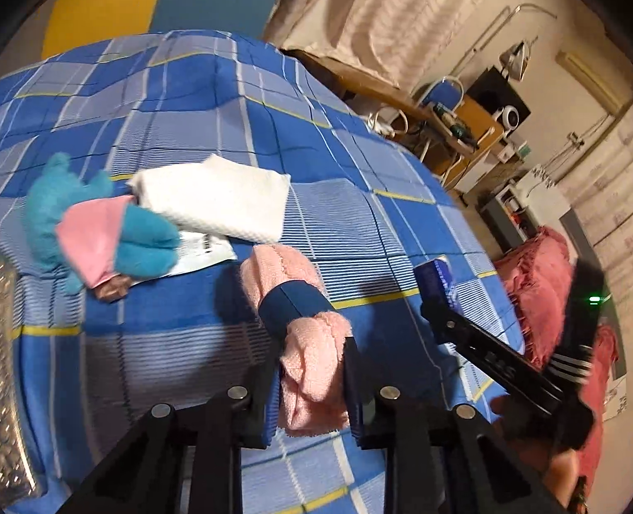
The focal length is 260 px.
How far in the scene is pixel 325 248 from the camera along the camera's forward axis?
25.7cm

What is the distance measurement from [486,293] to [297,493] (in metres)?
0.402

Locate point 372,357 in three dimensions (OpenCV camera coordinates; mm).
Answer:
(49, 88, 209)

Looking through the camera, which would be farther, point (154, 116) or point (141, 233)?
point (154, 116)

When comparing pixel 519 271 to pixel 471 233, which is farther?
pixel 519 271

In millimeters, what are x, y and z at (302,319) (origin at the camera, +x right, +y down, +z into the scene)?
(-6, 27, 107)

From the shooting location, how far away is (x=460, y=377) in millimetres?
237

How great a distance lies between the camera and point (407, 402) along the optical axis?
64 mm

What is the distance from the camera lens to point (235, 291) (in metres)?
0.192

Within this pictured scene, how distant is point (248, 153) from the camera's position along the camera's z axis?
288mm

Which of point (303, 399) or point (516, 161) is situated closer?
point (303, 399)

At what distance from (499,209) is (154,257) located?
100.32 inches

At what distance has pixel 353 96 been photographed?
2.716 feet

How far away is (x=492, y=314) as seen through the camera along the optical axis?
338 mm

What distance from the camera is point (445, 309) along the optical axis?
0.177 meters

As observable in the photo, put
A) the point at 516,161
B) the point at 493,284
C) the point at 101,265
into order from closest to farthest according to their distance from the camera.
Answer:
the point at 101,265, the point at 493,284, the point at 516,161

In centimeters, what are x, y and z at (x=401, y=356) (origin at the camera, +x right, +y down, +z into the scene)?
(8.2, 9.4, 22.1)

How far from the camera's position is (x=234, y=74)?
0.320m

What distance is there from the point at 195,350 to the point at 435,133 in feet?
5.432

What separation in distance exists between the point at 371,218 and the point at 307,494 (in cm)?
28.8

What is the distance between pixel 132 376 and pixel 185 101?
1.234 ft

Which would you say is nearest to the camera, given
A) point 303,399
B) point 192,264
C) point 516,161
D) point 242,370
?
point 303,399

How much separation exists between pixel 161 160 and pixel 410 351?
0.330m
